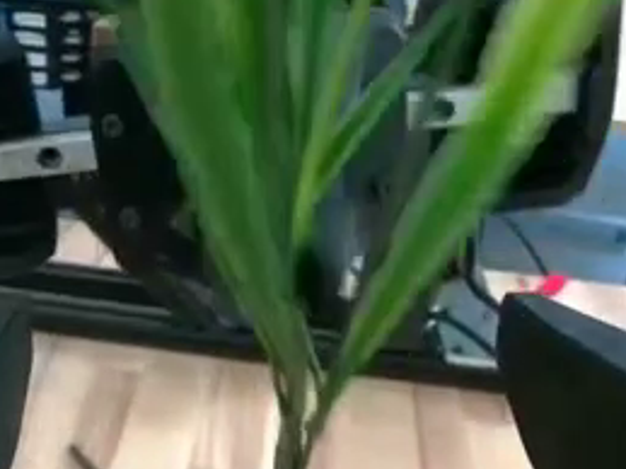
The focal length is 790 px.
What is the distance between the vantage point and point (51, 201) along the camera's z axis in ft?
0.681

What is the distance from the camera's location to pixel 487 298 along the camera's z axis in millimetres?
637

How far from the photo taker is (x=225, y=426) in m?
0.507

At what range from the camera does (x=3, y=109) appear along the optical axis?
193mm

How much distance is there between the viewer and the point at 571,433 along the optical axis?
0.096m

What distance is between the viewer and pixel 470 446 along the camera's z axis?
0.525 meters

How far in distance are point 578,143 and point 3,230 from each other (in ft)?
0.522

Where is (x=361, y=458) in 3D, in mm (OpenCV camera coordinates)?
(28, 138, 500)

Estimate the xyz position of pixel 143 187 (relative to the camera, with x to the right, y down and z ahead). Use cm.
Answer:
(-4.2, -1.2, 19.0)

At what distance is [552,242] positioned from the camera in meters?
2.541

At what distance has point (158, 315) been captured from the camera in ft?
1.911

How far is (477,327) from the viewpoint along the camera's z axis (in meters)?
0.613

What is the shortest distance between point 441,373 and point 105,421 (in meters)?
0.238

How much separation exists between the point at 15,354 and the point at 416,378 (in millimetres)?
504

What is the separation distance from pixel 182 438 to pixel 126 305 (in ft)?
0.448

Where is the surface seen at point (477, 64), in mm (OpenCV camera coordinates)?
(42, -45, 209)
